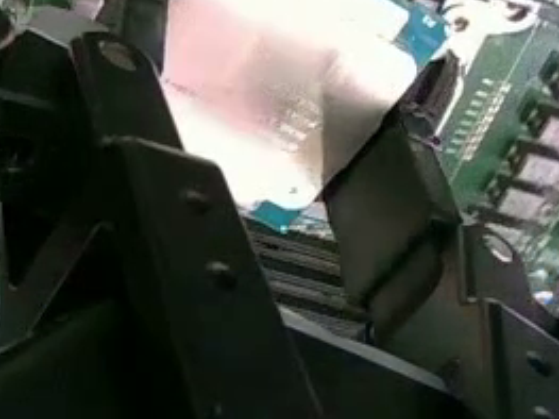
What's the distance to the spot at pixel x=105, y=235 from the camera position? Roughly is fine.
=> 9 cm
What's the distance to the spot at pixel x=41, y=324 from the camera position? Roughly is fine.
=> 9 cm
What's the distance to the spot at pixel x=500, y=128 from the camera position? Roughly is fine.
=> 20 cm
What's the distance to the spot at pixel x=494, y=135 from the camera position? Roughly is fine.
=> 20 cm
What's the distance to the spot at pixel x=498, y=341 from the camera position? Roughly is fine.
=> 10 cm
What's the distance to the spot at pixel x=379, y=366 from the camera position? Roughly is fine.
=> 9 cm
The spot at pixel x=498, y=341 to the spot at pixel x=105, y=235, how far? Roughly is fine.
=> 5 cm
